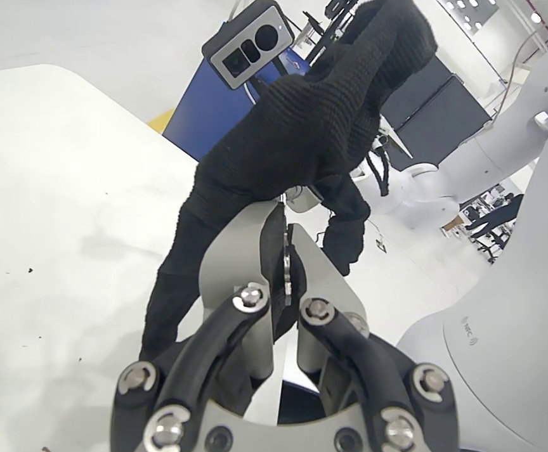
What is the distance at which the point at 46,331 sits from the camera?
0.283m

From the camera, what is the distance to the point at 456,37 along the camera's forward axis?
16.902 ft

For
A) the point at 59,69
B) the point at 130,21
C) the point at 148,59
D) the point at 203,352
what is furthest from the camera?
the point at 130,21

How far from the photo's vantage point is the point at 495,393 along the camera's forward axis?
311 millimetres

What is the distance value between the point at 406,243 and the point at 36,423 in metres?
3.437

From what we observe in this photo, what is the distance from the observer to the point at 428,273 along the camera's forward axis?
3.073 meters

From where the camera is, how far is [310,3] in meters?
5.574

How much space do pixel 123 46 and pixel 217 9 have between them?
3076 millimetres

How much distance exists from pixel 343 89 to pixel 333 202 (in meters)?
0.104

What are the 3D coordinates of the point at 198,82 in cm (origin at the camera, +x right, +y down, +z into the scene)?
(-19.3, -36.8, 78.1)

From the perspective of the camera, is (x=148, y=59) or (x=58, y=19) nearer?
(x=58, y=19)

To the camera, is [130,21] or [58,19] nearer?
[58,19]

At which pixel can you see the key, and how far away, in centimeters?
(287, 268), 12.1 centimeters

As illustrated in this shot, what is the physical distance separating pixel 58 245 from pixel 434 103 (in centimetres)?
400.6

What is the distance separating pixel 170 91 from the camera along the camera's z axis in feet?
7.033

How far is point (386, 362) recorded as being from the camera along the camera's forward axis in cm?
7.2

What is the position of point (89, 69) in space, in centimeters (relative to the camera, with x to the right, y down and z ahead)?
(-106.0, -89.7, 172.7)

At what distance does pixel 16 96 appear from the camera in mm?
449
